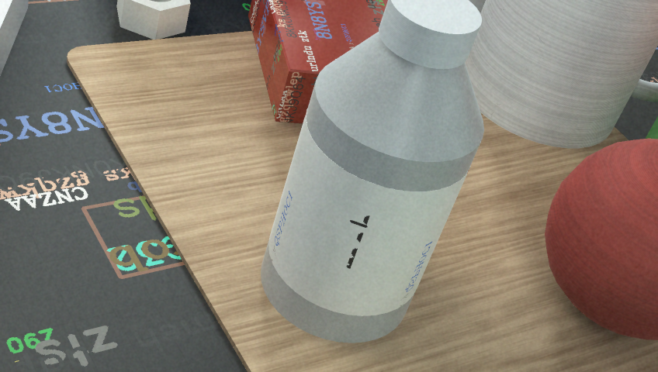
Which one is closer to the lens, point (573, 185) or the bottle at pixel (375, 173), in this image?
The bottle at pixel (375, 173) is the nearer one.

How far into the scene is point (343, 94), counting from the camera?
32.7 cm from the camera.

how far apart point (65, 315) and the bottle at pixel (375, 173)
That's roughly 12.1 cm.

